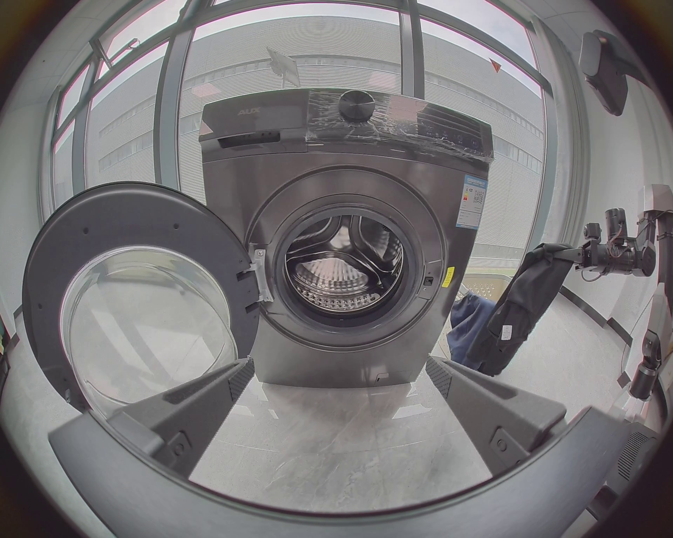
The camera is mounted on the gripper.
Is distance camera to the spot at <263, 281> smaller than 60 cm? Write 1 for yes and 0 for no.
1

Is distance camera to the spot at <291, 196> smaller than 57 cm? Write 1 for yes and 0 for no.
1

Is distance camera to the spot at <368, 121> smaller than 13 cm? Write 1 for yes and 0 for no.
0

Is distance camera to the spot at <242, 289> smaller than 80 cm? Write 1 for yes and 0 for no.
1

Is distance camera to the spot at <480, 208> smaller than 70 cm? Write 1 for yes and 0 for no.
1

